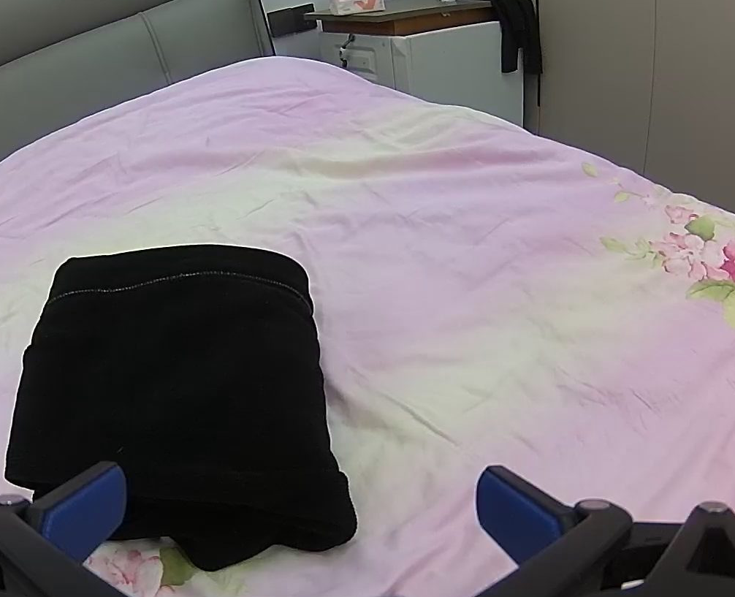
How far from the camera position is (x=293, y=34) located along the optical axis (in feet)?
5.332

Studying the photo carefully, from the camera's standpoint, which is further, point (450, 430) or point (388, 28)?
point (388, 28)

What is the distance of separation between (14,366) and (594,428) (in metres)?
0.604

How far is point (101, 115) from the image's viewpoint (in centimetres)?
99.5

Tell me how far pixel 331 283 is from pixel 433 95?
125.3 cm

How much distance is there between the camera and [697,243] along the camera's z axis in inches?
21.24

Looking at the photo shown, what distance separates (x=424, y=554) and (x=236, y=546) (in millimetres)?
121

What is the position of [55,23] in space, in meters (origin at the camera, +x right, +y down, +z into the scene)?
(-0.761, -0.721, 1.095)

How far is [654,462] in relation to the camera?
348 mm

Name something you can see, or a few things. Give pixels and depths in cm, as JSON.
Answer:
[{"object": "nightstand", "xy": [421, 37], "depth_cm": 151.0}]

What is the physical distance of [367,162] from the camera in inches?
28.72

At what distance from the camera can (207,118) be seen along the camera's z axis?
0.966 m

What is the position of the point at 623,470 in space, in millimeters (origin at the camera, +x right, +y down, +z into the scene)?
(186, 118, 347)

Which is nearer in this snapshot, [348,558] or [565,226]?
[348,558]

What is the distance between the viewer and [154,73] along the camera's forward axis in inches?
50.13

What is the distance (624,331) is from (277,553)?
1.123 feet

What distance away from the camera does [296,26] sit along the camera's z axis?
63.88 inches

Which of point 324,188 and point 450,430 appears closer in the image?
point 450,430
